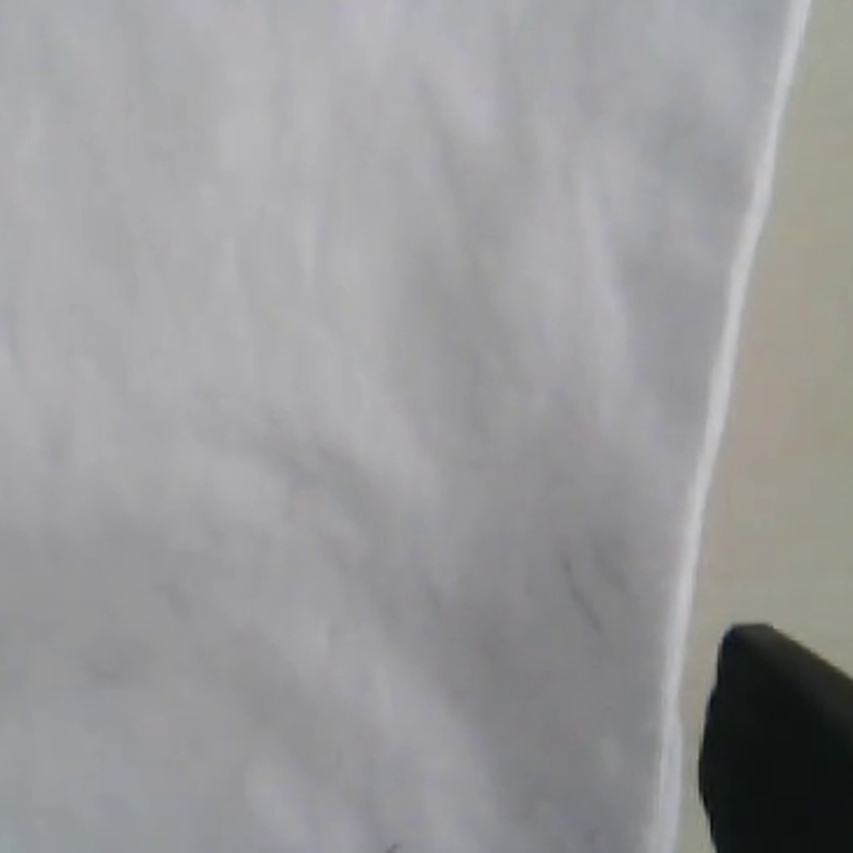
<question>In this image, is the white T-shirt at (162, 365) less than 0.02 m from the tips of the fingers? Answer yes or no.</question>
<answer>no</answer>
